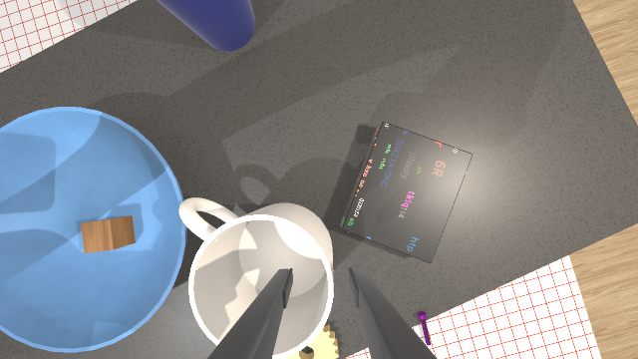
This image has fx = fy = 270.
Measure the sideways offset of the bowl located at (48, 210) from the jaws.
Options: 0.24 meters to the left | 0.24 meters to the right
0.24 meters to the left
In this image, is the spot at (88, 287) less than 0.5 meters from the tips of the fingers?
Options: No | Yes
Yes
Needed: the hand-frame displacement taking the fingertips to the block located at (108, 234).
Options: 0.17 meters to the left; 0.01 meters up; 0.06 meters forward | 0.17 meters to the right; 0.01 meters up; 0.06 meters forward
0.17 meters to the left; 0.01 meters up; 0.06 meters forward
